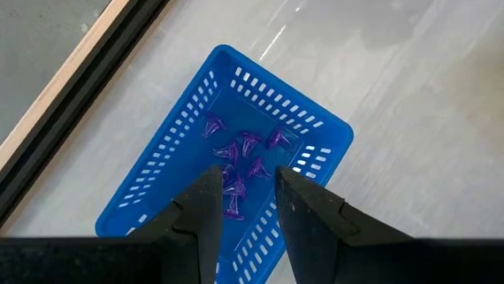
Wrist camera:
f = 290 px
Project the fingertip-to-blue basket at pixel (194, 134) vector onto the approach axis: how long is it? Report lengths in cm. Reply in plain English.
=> 12.8 cm or so.
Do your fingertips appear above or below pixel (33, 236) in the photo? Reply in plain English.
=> In the photo, the fingertips are above pixel (33, 236).
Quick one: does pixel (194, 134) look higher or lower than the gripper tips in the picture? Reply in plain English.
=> In the picture, pixel (194, 134) appears higher than the gripper tips.
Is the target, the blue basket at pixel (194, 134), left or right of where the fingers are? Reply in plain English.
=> left
